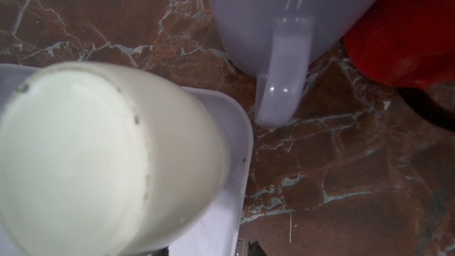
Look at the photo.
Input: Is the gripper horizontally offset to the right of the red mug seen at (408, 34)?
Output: no
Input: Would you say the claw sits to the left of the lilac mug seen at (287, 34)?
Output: yes
